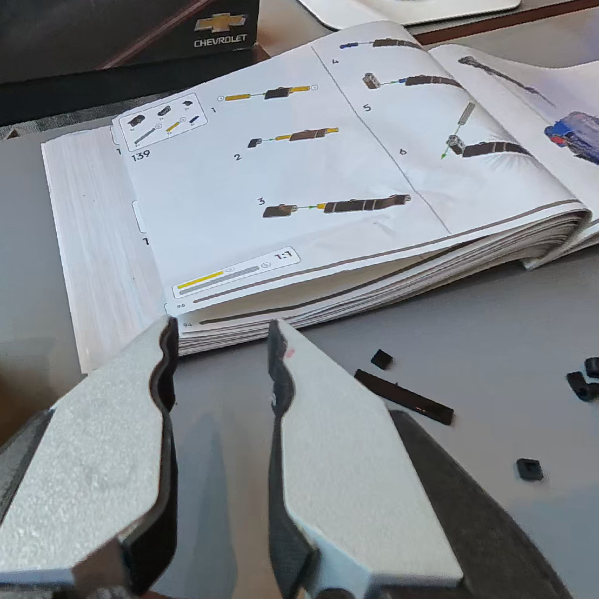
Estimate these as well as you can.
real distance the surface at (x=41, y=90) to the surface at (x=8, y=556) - 37.4 cm
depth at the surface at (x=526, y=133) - 32.5 cm
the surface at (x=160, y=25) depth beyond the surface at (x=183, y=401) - 16.6 cm
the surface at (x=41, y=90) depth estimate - 33.1 cm
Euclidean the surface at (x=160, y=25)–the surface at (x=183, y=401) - 31.1 cm
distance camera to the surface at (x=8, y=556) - 5.4 cm
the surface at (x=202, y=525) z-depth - 16.2 cm
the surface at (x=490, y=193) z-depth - 25.5 cm
